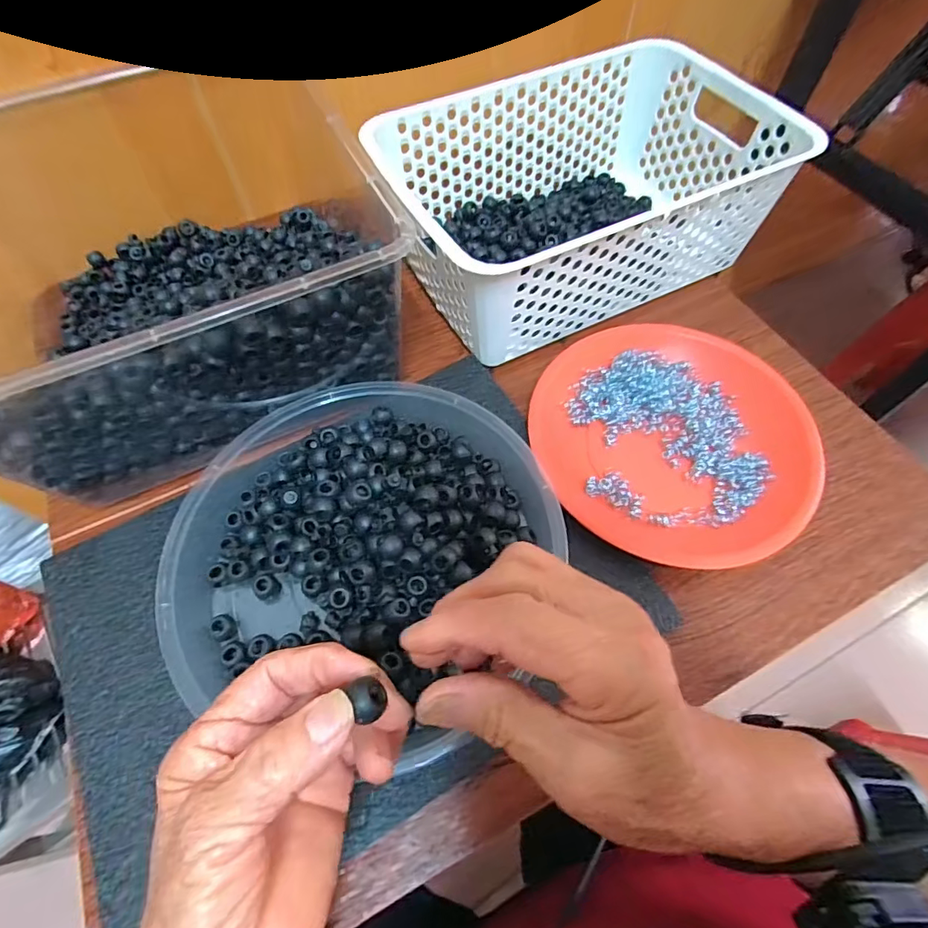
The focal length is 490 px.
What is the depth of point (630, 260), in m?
0.371
